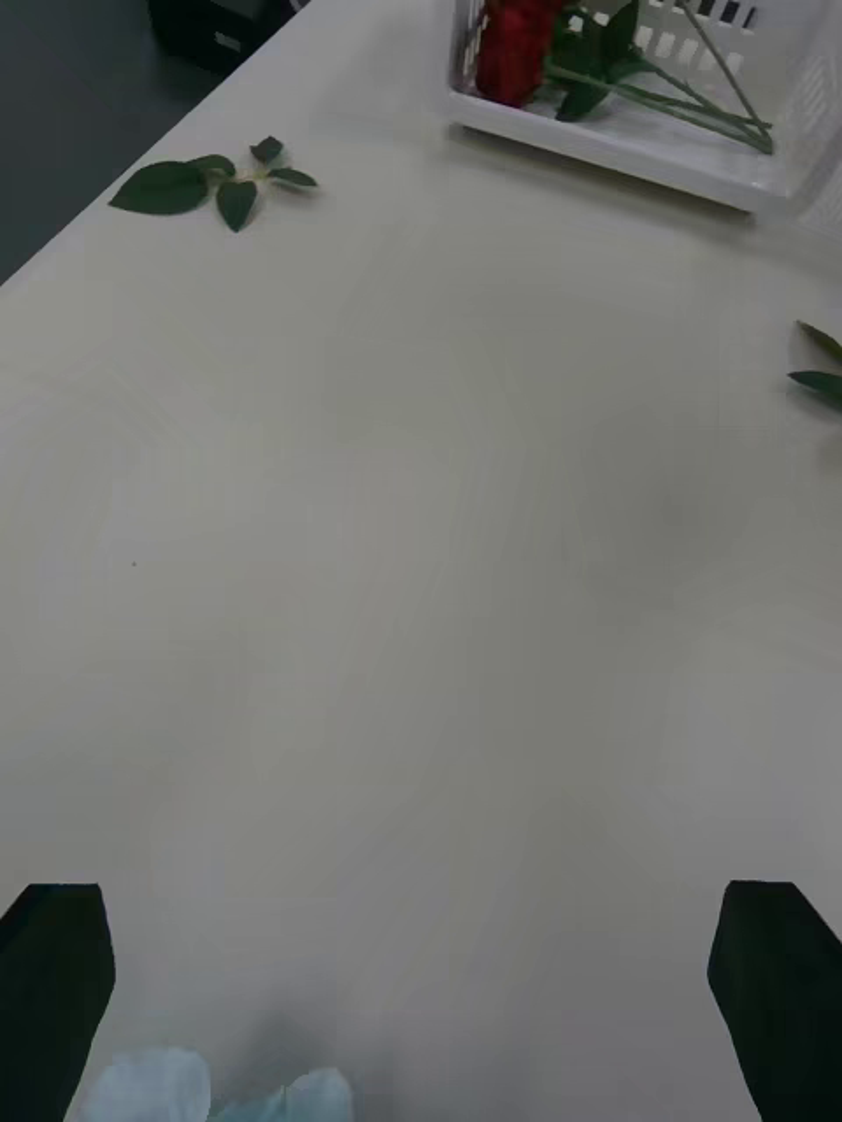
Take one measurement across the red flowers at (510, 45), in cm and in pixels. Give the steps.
Actual size ≈ 6.1 cm
Edges: (481, 37), (545, 56)
Apparent size = √((545 - 481)² + (56 - 37)²) = 67 px
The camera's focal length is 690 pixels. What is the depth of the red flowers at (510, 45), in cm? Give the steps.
Depth = focal length · actual size / apparent size = 690 · 6.1 / 67 = 62.8 cm
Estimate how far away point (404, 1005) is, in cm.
29.3
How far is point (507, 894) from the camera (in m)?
0.321
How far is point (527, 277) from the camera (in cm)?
55.0
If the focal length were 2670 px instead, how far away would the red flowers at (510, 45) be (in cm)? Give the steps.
Depth = focal length · actual size / apparent size = 2670 · 6.1 / 67 = 243.1 cm
